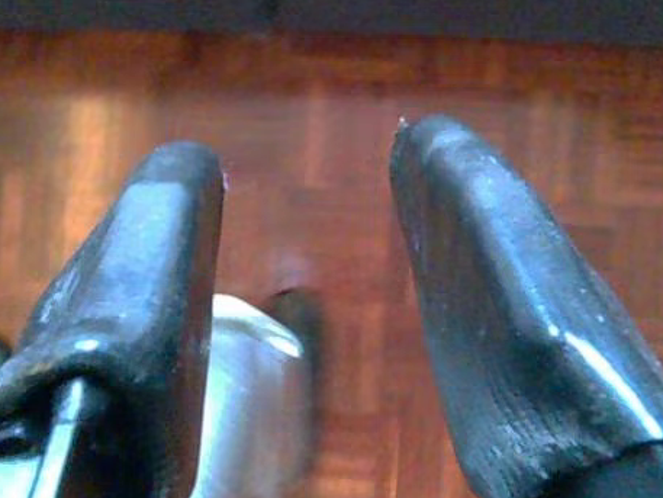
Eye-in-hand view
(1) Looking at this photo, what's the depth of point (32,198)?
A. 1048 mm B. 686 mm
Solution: B
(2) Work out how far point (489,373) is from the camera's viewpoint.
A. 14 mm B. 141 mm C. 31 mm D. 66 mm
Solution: D
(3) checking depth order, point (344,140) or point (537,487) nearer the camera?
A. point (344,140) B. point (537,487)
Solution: B
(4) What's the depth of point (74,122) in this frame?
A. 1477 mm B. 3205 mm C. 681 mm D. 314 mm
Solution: C
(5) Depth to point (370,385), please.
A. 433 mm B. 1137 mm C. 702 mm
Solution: C
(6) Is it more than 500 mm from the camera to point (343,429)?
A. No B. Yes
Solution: B
